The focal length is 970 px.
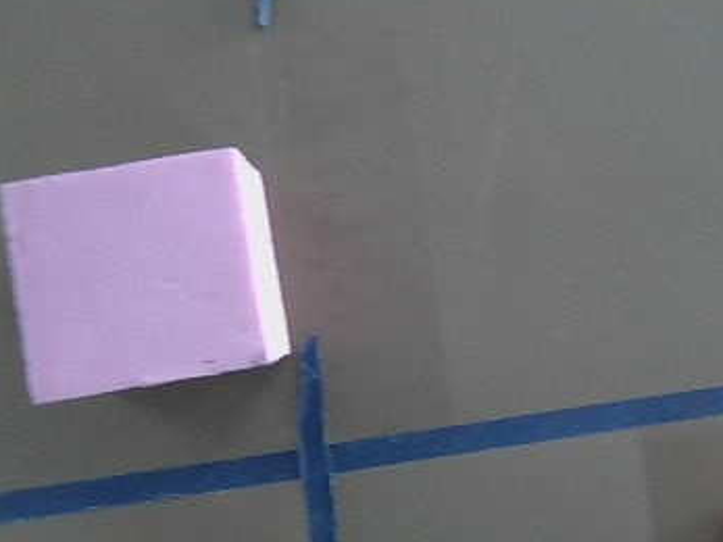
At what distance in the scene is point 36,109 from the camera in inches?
12.84

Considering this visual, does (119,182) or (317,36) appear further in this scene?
(317,36)

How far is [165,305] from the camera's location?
0.26 metres

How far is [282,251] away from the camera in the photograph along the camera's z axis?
0.32 meters

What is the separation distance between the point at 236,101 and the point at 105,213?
78mm

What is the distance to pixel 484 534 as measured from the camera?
12.55 inches

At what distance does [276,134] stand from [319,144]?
0.01 metres

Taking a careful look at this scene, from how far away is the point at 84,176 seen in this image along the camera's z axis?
266 mm

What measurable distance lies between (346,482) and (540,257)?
0.10m

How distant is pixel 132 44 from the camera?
32.7 centimetres

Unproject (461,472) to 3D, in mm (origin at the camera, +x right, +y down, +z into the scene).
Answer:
(33, 67, 320)

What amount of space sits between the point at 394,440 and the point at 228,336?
3.27 inches

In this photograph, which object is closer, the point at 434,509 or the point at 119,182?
the point at 119,182

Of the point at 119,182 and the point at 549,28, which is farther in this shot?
the point at 549,28

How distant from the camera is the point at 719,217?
0.32 metres

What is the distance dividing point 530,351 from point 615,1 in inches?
4.87

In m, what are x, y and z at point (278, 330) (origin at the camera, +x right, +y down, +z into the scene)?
(-0.025, 0.018, 0.295)

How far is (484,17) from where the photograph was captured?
0.33m

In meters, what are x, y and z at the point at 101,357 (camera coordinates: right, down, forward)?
(-0.068, 0.023, 0.264)

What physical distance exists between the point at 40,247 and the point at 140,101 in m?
0.08

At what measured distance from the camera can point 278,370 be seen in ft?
1.06
